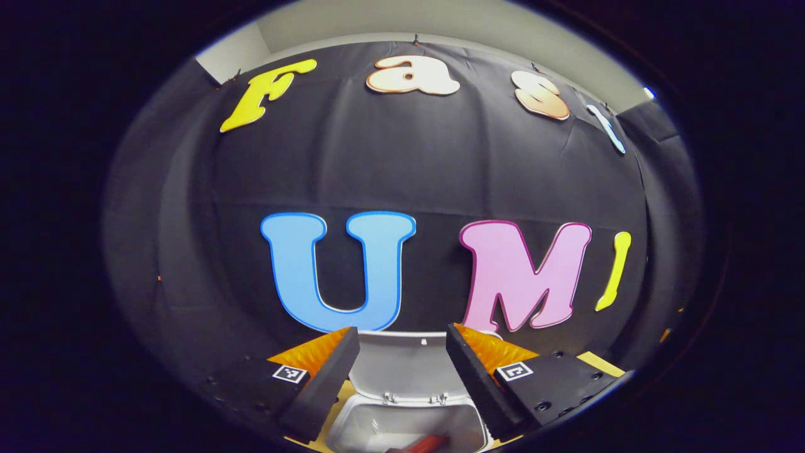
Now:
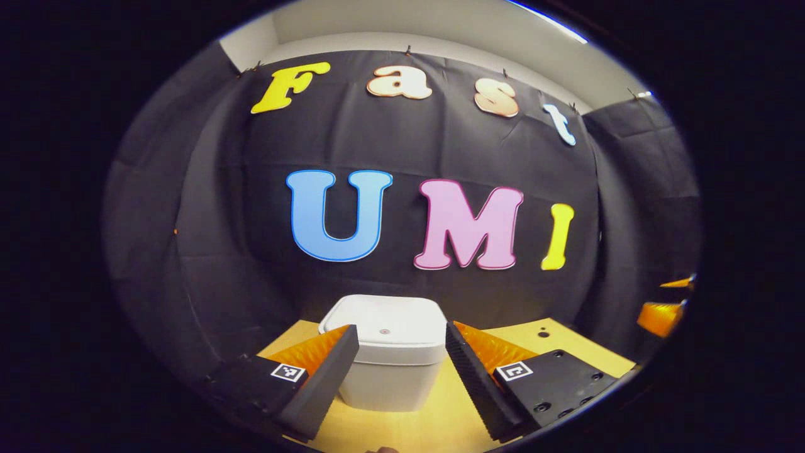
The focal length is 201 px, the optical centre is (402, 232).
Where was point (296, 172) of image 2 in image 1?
[272, 215]
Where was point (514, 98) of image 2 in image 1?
[559, 96]
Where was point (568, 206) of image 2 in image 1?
[628, 232]
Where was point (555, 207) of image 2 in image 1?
[617, 238]
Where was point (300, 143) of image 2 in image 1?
[274, 171]
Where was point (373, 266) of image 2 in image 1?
hidden
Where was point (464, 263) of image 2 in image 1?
[514, 327]
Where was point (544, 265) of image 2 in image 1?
[598, 307]
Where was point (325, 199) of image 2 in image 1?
[315, 257]
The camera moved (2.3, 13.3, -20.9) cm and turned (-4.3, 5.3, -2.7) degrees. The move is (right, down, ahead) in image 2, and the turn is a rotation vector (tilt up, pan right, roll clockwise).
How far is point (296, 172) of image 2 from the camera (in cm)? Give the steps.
In image 1: (272, 215)
Lens distortion: too large to triangulate
Depth by eye: about 54.5 cm
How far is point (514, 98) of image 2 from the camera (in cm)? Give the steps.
In image 1: (559, 96)
Lens distortion: too large to triangulate
Depth by eye: about 55.4 cm
